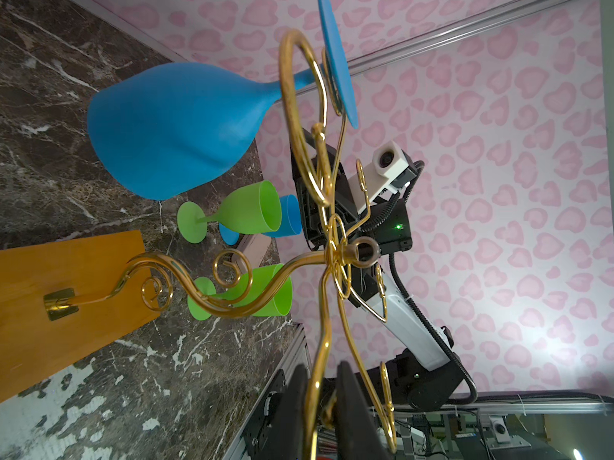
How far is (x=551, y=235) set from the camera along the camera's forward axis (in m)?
0.696

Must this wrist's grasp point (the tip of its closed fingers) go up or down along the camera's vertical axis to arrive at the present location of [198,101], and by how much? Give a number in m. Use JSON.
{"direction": "up", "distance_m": 0.127}

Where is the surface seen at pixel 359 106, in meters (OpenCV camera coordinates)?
(0.163, -0.353, 0.780)

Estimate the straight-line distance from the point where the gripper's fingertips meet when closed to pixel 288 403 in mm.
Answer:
23

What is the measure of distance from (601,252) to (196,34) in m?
1.119

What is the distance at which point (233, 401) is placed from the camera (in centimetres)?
53.4

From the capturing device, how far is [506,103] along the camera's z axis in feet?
2.216

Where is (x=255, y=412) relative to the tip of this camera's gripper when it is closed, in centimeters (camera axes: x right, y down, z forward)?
(-11.8, 33.4, 49.4)

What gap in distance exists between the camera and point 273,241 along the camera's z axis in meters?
0.818

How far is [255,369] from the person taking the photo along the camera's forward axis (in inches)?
24.51

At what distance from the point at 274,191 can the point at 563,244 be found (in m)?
0.819

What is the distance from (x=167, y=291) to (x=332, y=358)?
2.241 ft

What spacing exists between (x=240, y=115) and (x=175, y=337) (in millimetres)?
384

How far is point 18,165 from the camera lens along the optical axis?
283 mm

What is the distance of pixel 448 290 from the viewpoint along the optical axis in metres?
0.793

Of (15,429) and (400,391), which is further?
(400,391)

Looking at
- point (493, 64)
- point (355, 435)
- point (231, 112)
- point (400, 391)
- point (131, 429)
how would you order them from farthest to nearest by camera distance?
point (493, 64) > point (400, 391) > point (131, 429) > point (231, 112) > point (355, 435)

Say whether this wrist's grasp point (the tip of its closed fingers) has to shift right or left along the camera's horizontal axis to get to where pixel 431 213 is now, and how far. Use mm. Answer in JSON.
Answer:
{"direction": "right", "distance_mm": 381}

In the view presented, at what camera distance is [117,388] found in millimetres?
337

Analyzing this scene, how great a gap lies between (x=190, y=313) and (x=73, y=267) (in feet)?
0.662

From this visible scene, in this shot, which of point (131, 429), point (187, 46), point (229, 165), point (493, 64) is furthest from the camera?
point (493, 64)

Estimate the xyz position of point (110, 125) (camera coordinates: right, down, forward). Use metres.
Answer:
(-0.128, -0.064, 0.176)

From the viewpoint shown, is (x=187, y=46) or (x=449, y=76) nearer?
(x=187, y=46)

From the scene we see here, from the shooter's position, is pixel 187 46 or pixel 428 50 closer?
pixel 187 46

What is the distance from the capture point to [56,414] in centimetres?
28.0

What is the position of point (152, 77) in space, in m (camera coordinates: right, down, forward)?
(-0.098, -0.091, 0.170)

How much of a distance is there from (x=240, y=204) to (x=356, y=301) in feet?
0.801
